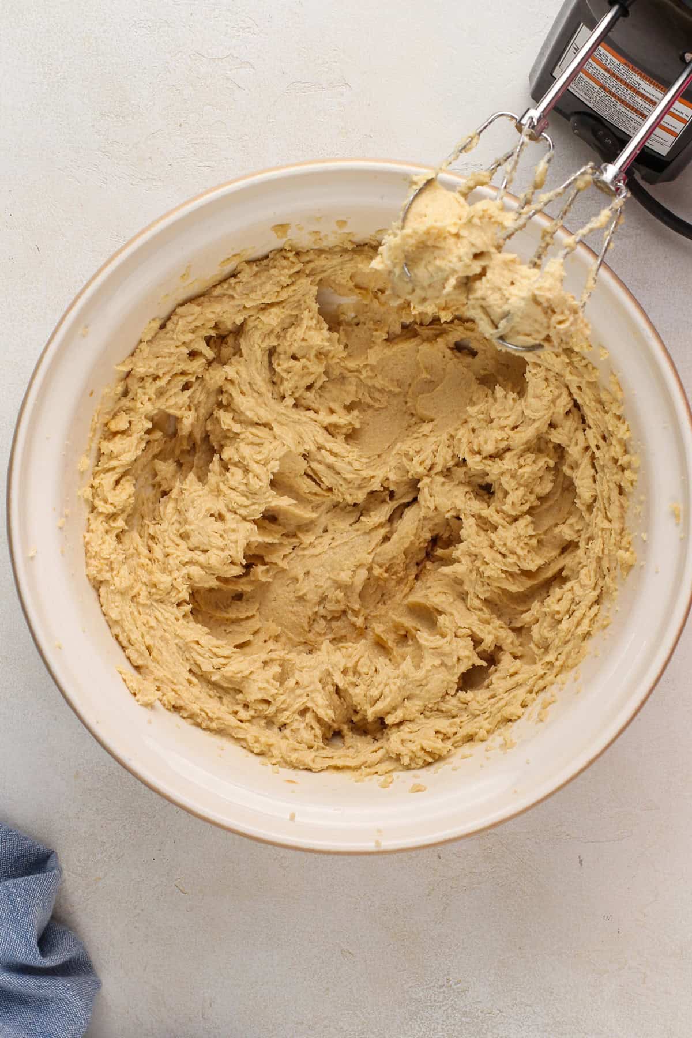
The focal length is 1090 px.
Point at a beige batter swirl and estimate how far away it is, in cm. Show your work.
Location: (350, 519)
Edges: (93, 469), (629, 565)
Span in the image = √((629 − 93)² + (565 − 469)²) = 545 px
True span ≈ 21.0 cm
Depth = focal length × true span ÷ span in the image = 1090 × 21.0 ÷ 545 = 42.0 cm
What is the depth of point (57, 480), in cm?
38.0
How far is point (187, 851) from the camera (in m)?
0.452
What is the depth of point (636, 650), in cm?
37.2
